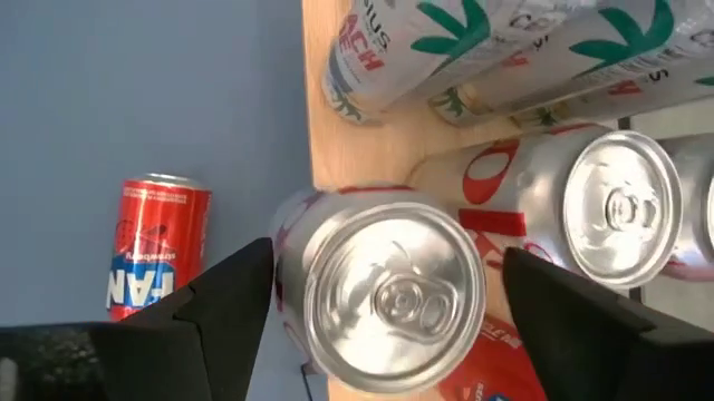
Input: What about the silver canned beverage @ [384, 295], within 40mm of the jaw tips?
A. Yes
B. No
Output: A
